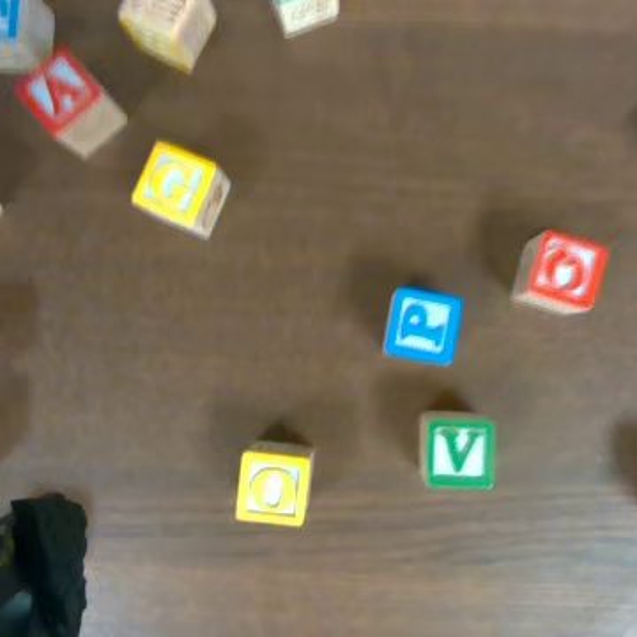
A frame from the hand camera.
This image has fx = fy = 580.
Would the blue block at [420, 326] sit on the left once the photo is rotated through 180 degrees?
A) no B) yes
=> B
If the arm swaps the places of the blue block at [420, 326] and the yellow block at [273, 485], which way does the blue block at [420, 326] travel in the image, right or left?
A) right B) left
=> B
